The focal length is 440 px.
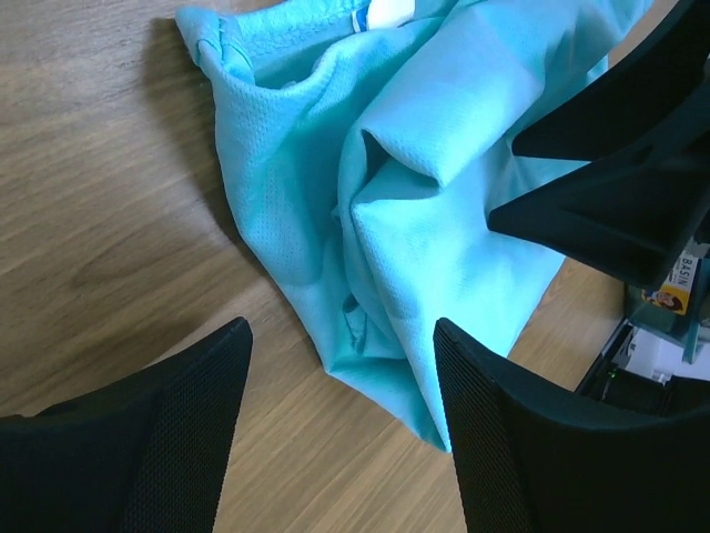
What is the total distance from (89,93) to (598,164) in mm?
178

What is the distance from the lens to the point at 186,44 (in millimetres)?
125

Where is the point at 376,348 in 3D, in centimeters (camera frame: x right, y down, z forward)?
(0.8, 3.4, 19.3)

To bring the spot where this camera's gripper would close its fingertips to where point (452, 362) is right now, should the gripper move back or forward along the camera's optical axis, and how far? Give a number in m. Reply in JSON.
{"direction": "back", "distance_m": 0.026}

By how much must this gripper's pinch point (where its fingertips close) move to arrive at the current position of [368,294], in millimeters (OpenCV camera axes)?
(11, -10, 20)

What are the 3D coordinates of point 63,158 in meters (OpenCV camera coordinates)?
(-0.079, -0.031, 0.116)

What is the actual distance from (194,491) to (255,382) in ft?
0.263

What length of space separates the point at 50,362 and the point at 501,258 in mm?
189

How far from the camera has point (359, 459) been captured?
244mm

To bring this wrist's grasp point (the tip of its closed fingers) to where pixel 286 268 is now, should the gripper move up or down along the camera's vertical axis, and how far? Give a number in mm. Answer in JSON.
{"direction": "up", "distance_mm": 20}

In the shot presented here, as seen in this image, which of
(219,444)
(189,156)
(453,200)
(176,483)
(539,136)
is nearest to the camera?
(176,483)

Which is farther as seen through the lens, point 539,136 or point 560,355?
point 560,355

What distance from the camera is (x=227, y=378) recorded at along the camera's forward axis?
0.408ft

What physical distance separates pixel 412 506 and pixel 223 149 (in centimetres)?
27.5

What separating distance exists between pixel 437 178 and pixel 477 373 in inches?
2.59

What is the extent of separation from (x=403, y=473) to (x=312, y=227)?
195 millimetres

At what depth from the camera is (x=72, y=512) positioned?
0.202 feet

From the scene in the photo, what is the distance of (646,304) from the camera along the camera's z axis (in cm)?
53.8

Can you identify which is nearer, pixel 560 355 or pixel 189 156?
pixel 189 156

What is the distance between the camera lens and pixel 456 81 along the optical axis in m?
0.150

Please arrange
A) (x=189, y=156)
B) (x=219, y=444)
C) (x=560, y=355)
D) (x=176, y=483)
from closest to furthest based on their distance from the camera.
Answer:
(x=176, y=483) → (x=219, y=444) → (x=189, y=156) → (x=560, y=355)

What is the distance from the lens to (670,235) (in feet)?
0.560

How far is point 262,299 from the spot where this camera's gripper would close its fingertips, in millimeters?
40

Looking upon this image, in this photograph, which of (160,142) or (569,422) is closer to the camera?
(569,422)

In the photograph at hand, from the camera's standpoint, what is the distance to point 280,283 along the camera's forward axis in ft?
0.554

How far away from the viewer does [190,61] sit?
13.2 centimetres

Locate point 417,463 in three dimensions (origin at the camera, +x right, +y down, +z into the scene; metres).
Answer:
(0.040, 0.129, 0.291)
